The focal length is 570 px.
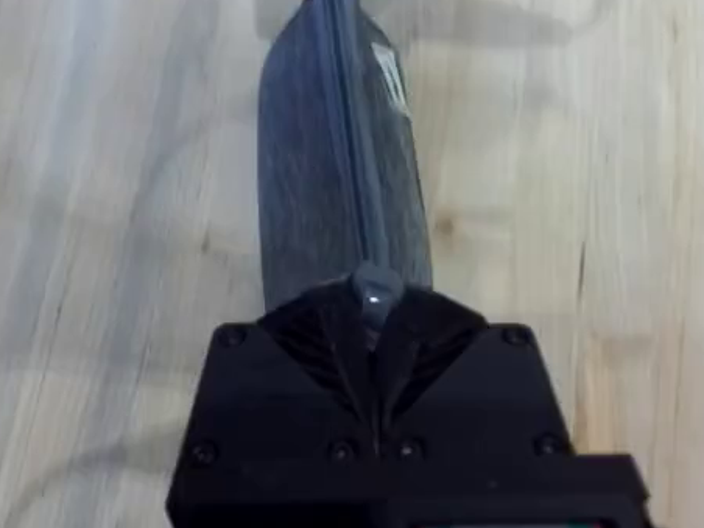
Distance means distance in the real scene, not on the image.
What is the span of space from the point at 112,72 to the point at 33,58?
0.131ft

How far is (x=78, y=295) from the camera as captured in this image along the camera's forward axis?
11.27 inches

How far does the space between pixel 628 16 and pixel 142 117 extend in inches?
11.99

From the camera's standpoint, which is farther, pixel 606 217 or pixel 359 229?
pixel 606 217

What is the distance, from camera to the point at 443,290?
31.2 centimetres

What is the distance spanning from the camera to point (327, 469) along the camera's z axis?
105mm

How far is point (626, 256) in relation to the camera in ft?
1.08

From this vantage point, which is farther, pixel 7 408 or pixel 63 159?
pixel 63 159

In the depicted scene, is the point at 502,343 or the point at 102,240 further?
the point at 102,240

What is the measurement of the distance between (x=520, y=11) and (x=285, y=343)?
0.29 m

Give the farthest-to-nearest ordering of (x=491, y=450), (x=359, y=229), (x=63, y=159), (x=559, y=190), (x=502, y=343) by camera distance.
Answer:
(x=559, y=190), (x=63, y=159), (x=359, y=229), (x=502, y=343), (x=491, y=450)

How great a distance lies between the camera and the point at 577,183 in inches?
13.13

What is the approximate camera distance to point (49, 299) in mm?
284

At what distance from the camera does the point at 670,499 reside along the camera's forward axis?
12.23 inches

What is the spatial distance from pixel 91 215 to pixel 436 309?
209 millimetres

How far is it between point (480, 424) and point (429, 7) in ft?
0.95

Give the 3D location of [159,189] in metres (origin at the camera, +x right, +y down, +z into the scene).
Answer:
(-0.100, -0.039, 0.300)

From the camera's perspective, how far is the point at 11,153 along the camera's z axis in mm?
292

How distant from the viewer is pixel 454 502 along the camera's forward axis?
99mm

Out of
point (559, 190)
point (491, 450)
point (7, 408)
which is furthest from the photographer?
point (559, 190)

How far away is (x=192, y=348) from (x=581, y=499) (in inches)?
8.87

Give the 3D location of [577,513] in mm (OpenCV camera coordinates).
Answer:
(38, 42, 97)

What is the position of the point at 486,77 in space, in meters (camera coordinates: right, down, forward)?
(0.081, -0.112, 0.336)
